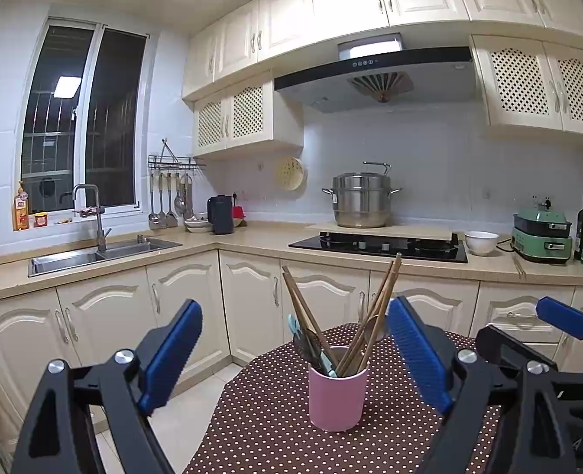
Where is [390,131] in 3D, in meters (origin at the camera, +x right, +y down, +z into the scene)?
(0.544, -0.576, 1.318)

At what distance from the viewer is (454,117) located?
3.602 ft

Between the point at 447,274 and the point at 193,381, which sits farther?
the point at 193,381

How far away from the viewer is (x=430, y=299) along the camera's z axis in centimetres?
81.0

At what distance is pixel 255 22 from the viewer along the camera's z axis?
1.183 meters

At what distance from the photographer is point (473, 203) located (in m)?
1.127

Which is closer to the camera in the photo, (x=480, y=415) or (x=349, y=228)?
(x=480, y=415)

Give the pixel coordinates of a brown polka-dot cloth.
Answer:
[266,460]

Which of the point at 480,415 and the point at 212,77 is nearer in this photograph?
the point at 480,415

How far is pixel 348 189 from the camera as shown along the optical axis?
1.137 metres

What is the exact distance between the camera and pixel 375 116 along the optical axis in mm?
1346

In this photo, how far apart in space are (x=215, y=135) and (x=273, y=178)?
0.500 meters

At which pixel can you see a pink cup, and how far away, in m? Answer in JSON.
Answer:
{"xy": [337, 394], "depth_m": 0.288}

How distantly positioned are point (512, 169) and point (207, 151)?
1.850 metres

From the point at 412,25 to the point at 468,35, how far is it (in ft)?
0.874

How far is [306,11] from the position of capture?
1.003 m

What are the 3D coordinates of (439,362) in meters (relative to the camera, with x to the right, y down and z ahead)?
(0.050, 0.043, 0.074)

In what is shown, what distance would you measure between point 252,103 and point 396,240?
110.6 cm

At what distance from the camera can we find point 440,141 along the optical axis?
3.845 ft
